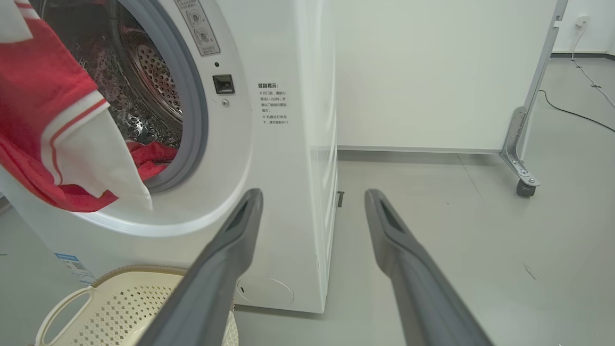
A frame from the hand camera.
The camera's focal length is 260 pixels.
Q1. How far from the camera would you say the spot at pixel x=548, y=245 is? I need it in cm. Return JSON.
A1. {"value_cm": 59.6}

Q2. For this image, determine the depth of the spot at pixel x=96, y=194. I need it in cm. Return JSON.
A2. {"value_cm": 26.7}

Q3. What depth does the camera see the spot at pixel x=545, y=32 at? I need it in cm. Return JSON.
A3. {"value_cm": 68.4}

Q4. Find which of the spot at pixel x=396, y=141 and the spot at pixel x=393, y=271 lies farther from the camera. Return JSON.
A4. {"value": "spot at pixel x=396, y=141"}

